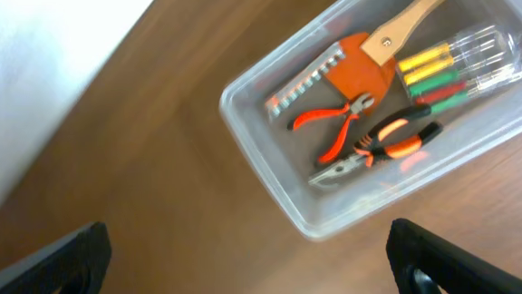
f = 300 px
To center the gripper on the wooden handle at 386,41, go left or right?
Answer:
Right
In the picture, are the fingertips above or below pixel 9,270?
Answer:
Above
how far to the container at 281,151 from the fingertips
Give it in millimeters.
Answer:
314 millimetres
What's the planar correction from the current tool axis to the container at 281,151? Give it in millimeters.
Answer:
Right by 41 millimetres / down by 132 millimetres
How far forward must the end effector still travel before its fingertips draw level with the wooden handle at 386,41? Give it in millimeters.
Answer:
289 millimetres
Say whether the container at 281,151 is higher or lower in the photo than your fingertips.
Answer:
Higher
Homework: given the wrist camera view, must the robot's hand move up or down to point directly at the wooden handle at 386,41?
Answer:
Up
